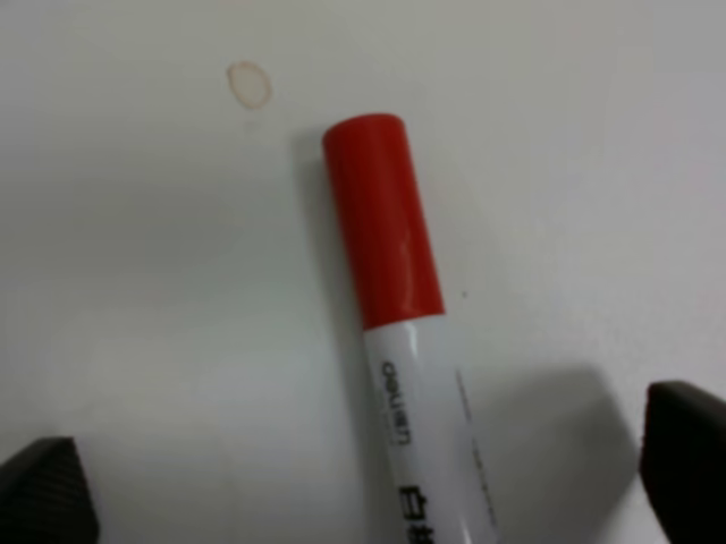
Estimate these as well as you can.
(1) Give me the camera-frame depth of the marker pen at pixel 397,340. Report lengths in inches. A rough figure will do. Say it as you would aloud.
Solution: Five inches.
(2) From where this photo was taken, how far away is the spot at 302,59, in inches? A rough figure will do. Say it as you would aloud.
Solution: Five inches.
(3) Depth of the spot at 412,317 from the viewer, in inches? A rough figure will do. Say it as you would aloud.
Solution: Five inches.
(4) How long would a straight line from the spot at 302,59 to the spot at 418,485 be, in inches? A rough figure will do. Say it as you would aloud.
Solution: Three inches.
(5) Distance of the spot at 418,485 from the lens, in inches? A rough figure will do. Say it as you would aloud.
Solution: Four inches.
